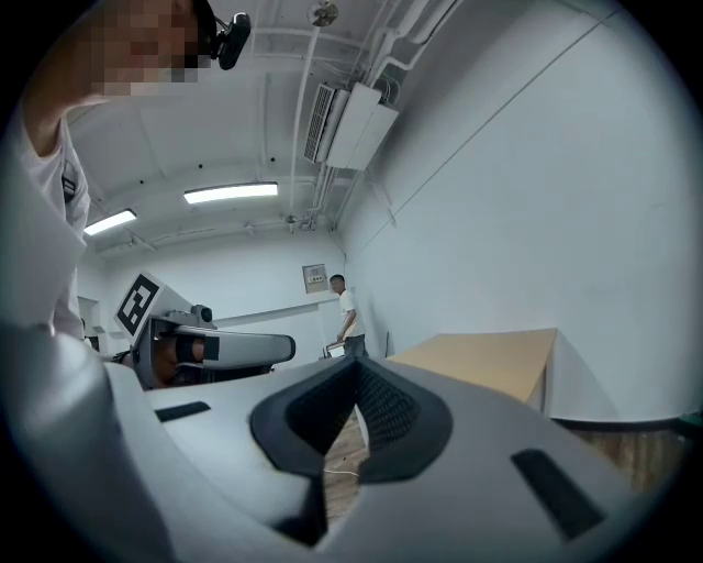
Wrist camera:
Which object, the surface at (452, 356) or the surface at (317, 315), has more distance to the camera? surface at (317, 315)
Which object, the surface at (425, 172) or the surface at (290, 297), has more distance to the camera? surface at (290, 297)
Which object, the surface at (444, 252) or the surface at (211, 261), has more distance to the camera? surface at (211, 261)
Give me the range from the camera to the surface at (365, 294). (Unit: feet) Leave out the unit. 9.3
